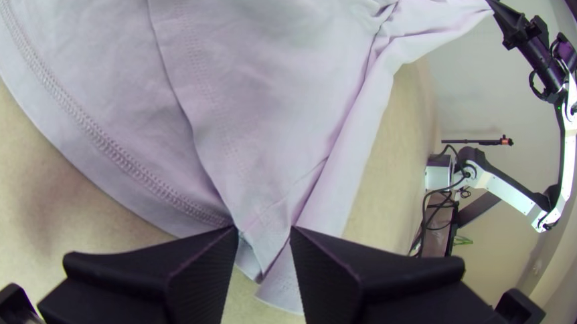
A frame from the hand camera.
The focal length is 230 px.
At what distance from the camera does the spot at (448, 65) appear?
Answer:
128.9 centimetres
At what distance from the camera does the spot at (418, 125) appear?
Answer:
38.5 centimetres
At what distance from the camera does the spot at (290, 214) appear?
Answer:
13.5 centimetres
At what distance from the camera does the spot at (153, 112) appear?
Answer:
8.2 centimetres
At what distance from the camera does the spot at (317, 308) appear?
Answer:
6.7 centimetres
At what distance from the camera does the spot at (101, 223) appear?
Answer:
6.6 centimetres
